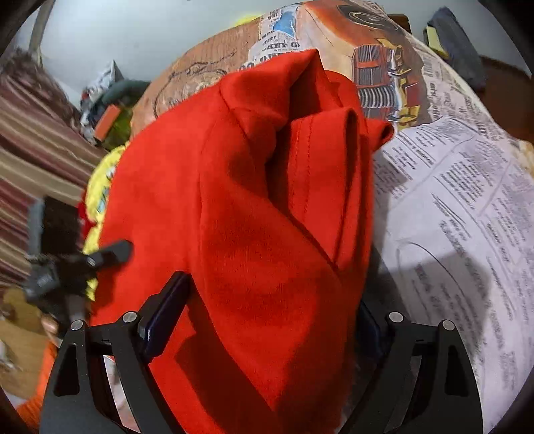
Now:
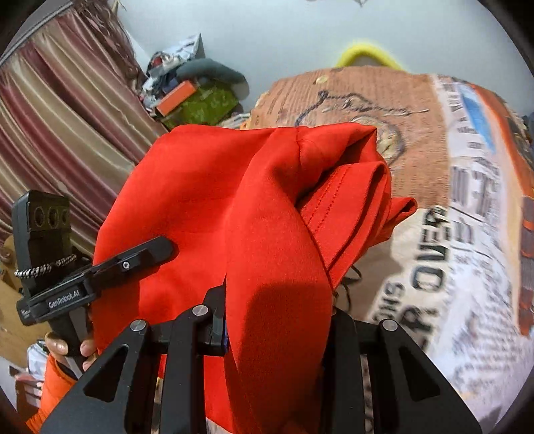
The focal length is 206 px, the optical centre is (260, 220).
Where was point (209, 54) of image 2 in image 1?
[126, 75]
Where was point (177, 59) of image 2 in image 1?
[100, 89]
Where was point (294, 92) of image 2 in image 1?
[156, 83]
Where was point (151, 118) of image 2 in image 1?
[94, 147]
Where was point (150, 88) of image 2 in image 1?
[87, 122]
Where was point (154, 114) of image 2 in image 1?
[94, 142]
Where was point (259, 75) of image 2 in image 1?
hidden
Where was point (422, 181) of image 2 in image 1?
hidden
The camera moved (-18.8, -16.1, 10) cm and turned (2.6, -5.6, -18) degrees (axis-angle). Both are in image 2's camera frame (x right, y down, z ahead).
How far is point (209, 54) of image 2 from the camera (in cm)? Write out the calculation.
Match in image 1: (126, 75)
Lens distortion: too large to triangulate
Estimated depth ≈ 110.9 cm
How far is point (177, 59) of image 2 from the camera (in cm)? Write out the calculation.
Match in image 1: (100, 89)
Lens distortion: too large to triangulate
Estimated depth ≈ 100.2 cm
